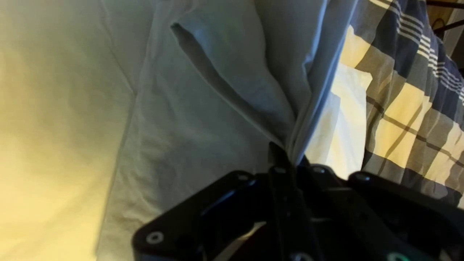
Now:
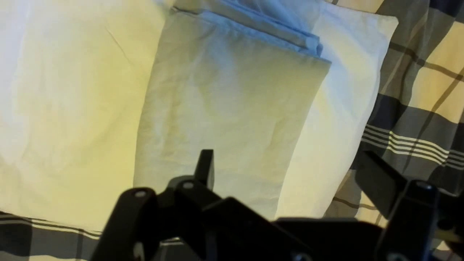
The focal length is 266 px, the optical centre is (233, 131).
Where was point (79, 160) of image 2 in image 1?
[31, 243]
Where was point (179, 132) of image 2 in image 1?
hidden
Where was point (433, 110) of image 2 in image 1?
[386, 156]
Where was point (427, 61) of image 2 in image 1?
[385, 113]
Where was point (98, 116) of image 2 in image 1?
[79, 171]
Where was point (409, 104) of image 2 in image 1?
[374, 151]
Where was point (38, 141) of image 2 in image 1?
out of view
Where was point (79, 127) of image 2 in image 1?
[43, 189]
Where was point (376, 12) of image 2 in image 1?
[355, 67]
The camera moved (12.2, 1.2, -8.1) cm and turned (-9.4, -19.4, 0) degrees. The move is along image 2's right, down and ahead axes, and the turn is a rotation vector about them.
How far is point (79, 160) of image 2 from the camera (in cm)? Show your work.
Same point in image 1: (31, 243)
Lens distortion: small
Without the rotation = (31, 243) rotated by (9.4, 19.4, 0) degrees = (153, 181)
Disparity in x = 153 - 79 = 74 px
Pixels from centre = 153 - 233 = -80 px
Depth = (focal length * move right - pixels from centre * move ahead) / disparity = (266 * 12.2 - (-80) * (-8.1)) / 74 = (3245.2 - 648) / 74 = 2597.2 / 74 = 35.1 cm
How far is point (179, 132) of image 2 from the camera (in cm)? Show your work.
Same point in image 1: hidden, so can't triangulate
Depth ≈ 33.0 cm
